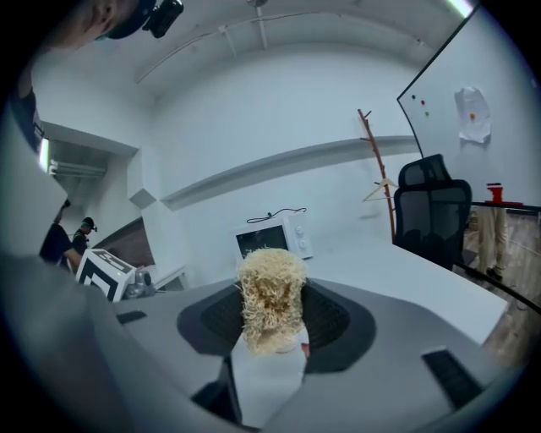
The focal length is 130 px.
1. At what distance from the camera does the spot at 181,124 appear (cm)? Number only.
106.0
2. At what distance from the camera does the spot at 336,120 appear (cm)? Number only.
86.4
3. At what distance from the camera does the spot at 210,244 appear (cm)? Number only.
122.8
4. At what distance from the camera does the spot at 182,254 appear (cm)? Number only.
127.2
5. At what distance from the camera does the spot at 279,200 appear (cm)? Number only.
110.1
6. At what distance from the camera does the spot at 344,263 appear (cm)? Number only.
49.0
